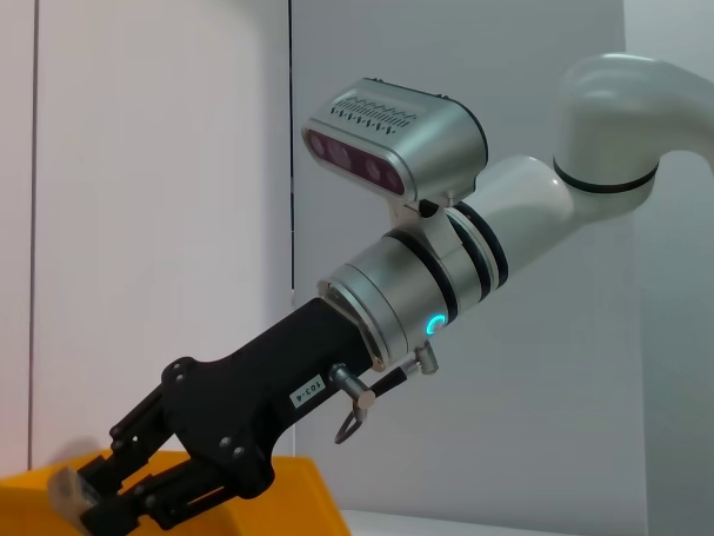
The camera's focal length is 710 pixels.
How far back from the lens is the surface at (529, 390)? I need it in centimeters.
About 79.1 cm.
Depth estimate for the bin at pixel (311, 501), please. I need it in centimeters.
About 53.0 cm.
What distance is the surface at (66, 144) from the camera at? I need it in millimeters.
About 568 mm.
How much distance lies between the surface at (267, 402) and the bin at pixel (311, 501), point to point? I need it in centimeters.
About 21.4 cm.
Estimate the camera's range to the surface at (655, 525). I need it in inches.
About 62.1 in.
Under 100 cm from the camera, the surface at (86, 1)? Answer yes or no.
Yes.
